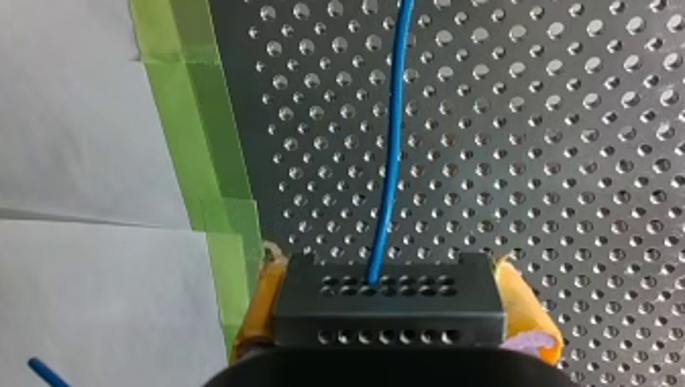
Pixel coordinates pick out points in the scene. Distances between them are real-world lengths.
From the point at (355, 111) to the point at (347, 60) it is 3.1 cm.
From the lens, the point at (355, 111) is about 37.1 cm away.
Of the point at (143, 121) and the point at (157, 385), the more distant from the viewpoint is the point at (157, 385).
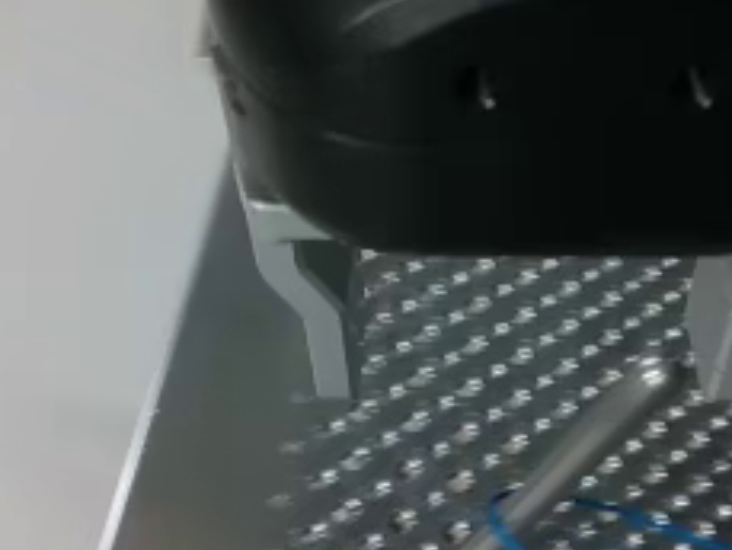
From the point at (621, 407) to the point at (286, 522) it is 15.2 cm.
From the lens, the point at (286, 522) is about 33.0 cm away.
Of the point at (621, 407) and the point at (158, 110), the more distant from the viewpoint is the point at (158, 110).
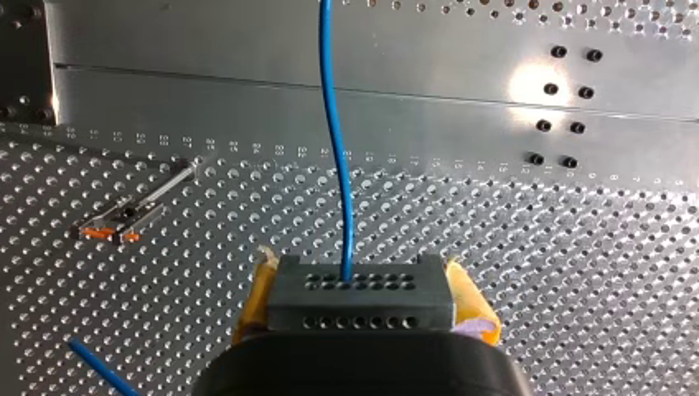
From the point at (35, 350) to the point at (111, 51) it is 30.7 cm.
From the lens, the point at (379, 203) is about 45.3 cm away.
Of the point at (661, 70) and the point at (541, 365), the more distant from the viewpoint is the point at (541, 365).
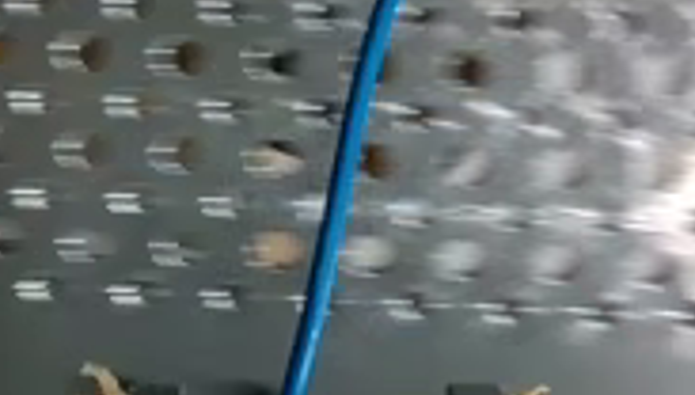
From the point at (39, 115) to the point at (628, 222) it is 12.6 cm.
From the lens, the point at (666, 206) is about 24.5 cm away.
